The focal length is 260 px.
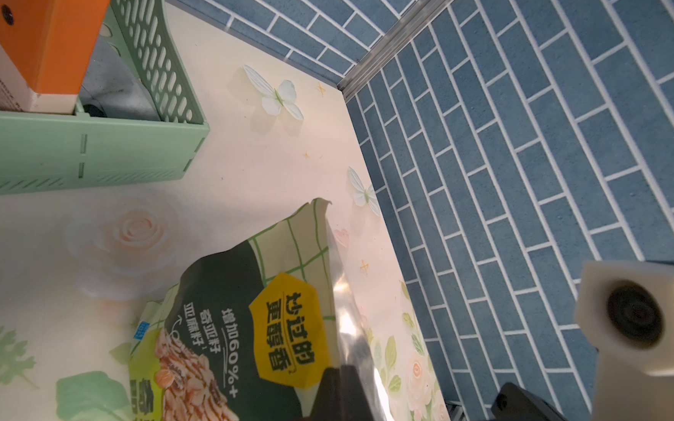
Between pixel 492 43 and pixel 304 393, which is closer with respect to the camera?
pixel 304 393

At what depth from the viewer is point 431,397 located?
18.12 inches

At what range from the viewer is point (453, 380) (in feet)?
1.705

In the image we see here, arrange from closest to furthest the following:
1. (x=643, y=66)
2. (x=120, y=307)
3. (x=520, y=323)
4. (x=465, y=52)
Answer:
(x=120, y=307) → (x=643, y=66) → (x=520, y=323) → (x=465, y=52)

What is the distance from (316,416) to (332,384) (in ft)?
0.036

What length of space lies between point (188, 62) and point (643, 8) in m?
0.602

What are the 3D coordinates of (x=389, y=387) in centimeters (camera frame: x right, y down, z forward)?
(8.2, 26.2, 39.1)

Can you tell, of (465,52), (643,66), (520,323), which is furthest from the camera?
(465,52)

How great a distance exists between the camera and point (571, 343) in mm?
394

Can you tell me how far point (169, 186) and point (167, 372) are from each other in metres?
0.188

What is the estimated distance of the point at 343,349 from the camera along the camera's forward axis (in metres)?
0.085

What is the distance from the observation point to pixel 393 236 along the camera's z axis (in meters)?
0.600

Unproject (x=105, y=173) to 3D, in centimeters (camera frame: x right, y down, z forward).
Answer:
(-19.5, -2.9, 22.1)

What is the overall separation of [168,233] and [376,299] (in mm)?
329

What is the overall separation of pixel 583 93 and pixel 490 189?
0.173 meters

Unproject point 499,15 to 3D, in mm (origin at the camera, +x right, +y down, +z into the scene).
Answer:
(278, -311, 449)

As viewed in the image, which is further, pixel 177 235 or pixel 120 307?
pixel 177 235

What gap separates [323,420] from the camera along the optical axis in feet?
0.193

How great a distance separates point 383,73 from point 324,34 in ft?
0.515

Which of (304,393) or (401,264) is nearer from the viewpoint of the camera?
(304,393)

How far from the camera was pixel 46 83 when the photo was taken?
0.483 ft

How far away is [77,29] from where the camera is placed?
13.4 cm

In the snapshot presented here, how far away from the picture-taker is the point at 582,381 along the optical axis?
0.387 metres
